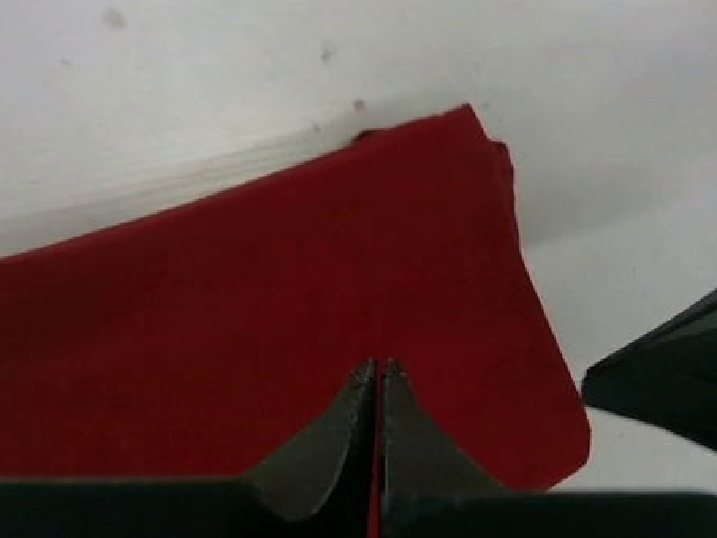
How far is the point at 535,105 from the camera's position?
1.073ft

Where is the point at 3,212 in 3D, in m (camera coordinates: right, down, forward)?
(-0.135, -0.021, 0.246)

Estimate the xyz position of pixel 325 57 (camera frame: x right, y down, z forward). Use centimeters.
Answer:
(-1.5, -9.6, 28.6)

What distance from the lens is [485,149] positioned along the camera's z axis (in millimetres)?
280

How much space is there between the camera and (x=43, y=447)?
0.761ft

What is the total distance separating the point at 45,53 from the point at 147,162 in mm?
53

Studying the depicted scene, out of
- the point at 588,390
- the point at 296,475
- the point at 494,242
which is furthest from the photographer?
the point at 494,242

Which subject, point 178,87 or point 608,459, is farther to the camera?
point 608,459

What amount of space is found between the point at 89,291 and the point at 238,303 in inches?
2.13

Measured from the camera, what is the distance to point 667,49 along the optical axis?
35.8 cm

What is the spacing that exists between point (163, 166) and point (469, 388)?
0.164 meters

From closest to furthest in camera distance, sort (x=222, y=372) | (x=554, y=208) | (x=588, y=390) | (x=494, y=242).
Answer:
(x=588, y=390) < (x=222, y=372) < (x=494, y=242) < (x=554, y=208)

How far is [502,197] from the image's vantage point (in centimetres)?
28.7

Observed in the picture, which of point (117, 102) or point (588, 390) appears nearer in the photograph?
point (588, 390)

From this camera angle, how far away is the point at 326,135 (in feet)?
0.945

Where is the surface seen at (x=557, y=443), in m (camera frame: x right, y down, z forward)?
(0.096, 0.084, 0.287)

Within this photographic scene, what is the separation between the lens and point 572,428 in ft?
0.946

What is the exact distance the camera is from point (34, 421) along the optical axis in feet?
0.756

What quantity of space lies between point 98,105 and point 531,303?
204 millimetres

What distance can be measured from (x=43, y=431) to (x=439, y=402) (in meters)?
0.158

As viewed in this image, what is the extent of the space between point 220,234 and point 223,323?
0.035m

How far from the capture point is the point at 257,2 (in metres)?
0.274

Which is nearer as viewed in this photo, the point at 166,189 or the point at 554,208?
the point at 166,189
